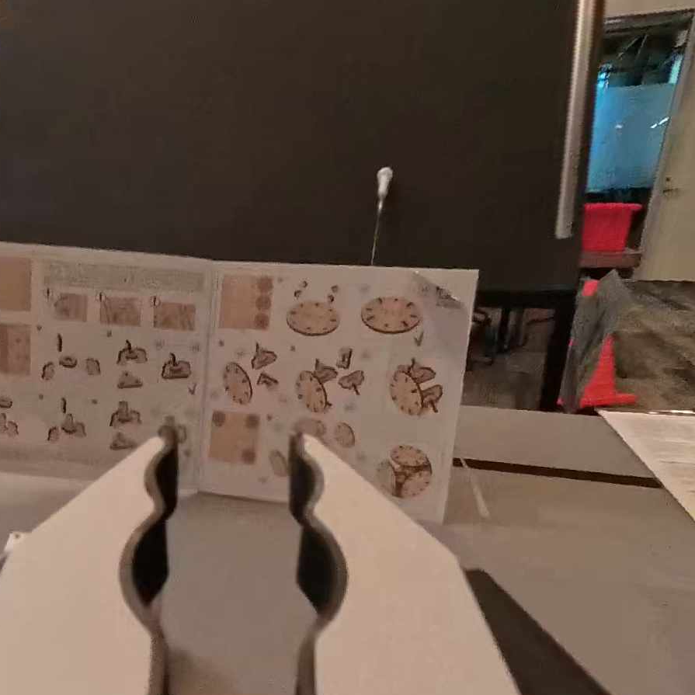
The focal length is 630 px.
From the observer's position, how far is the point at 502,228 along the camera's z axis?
480 millimetres

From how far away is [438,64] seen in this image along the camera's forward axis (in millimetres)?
504

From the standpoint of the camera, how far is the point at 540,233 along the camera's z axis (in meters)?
0.478

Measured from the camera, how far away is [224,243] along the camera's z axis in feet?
1.616

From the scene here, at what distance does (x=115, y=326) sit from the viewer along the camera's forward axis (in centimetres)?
44.7

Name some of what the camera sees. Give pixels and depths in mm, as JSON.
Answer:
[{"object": "instruction booklet", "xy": [217, 370], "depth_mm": 455}]

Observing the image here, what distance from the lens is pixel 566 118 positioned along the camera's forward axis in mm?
491

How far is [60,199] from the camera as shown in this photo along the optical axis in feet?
1.671
